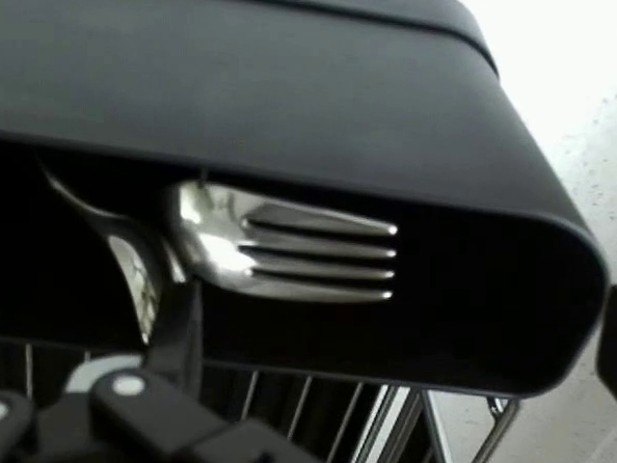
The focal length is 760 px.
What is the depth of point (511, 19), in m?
0.34
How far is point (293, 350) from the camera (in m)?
0.20
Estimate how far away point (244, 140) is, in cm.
16.8
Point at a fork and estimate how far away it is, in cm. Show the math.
Pixel: (265, 247)
Opposite edges: (169, 225), (394, 275)
Apparent span = √((394 − 169)² + (275 − 225)²) = 230 px
Physical span ≈ 5.1 cm
Distance from the camera = focal length × physical span / apparent span = 760 × 5.1 / 230 = 16.9 cm
